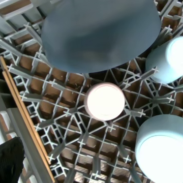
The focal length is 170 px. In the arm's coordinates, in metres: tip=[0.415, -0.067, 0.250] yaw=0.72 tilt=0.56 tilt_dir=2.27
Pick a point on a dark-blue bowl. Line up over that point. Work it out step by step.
Dark-blue bowl: at (98, 35)
Going straight down, the gripper lands at: (100, 123)
Offset right in the image ≈ -0.004 m
Offset up in the image ≈ 0.120 m
Image right, in the arm's axes = (cos(yaw), sin(yaw)) = (cos(0.72), sin(0.72)) = (0.752, 0.659)
Image up, in the arm's axes = (-sin(yaw), cos(yaw)) = (-0.659, 0.752)
Move = offset right · image right + offset up · image up = -0.004 · (0.752, 0.659) + 0.120 · (-0.659, 0.752) = (-0.082, 0.088) m
Goal = tip + move = (0.415, -0.067) + (-0.082, 0.088) = (0.333, 0.021) m
Length of the move = √((-0.082)² + 0.088²) = 0.120 m
Already lined up (within 0.02 m)? 0.120 ≥ 0.02, so no
